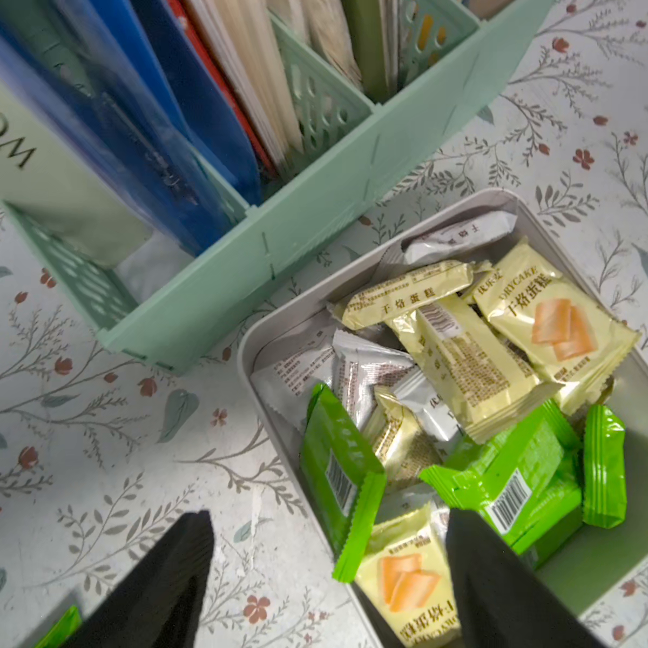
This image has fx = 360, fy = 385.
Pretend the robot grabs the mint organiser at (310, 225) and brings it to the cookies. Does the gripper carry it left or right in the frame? Right
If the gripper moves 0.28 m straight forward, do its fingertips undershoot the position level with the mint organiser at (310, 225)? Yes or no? No
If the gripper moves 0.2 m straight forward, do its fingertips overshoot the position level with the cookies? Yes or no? Yes
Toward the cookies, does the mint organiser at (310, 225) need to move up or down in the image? Down
